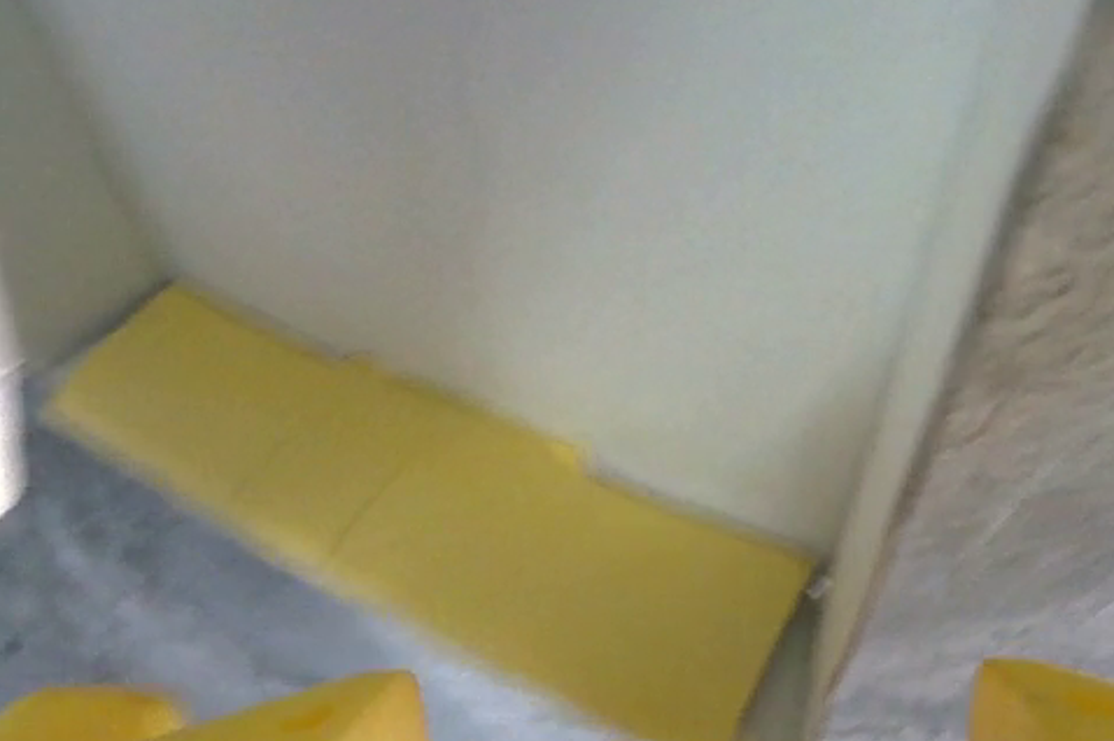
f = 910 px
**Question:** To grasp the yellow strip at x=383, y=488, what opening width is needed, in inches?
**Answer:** About 1.4 in across.

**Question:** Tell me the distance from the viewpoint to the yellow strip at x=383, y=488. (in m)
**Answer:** About 0.142 m.

